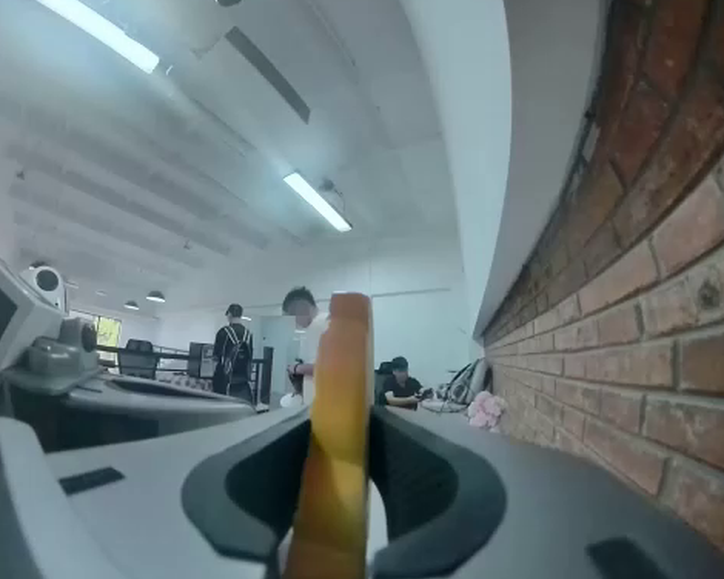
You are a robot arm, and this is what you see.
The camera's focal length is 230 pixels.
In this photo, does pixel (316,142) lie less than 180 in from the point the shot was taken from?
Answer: Yes
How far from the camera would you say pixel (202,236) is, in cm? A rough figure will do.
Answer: 397 cm
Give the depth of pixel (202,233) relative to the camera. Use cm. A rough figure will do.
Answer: 393 cm
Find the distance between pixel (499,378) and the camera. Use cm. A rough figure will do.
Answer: 144 cm
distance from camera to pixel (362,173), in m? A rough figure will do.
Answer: 2.54 m
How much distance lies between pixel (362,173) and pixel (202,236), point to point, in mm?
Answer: 3439 mm
